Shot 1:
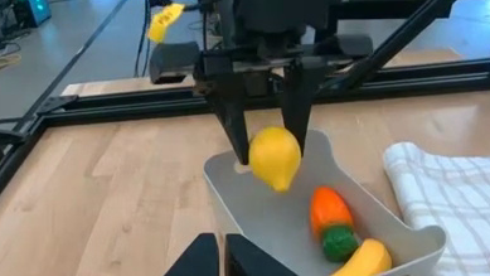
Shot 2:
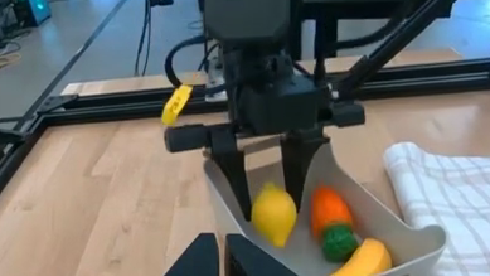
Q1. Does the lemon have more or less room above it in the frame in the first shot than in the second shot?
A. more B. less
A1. B

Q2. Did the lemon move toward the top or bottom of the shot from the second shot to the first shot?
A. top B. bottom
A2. A

